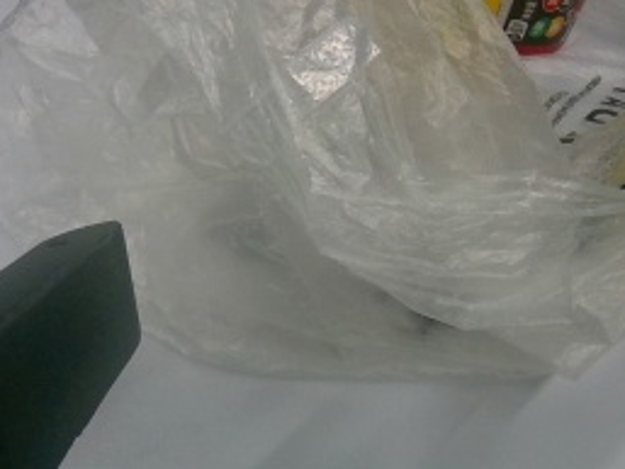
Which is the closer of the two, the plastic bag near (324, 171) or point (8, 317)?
point (8, 317)
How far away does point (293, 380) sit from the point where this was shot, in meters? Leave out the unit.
0.142
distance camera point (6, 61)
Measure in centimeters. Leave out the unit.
13.3
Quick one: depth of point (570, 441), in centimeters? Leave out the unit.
13.3
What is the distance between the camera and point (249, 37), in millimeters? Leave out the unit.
88
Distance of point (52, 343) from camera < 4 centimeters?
nope
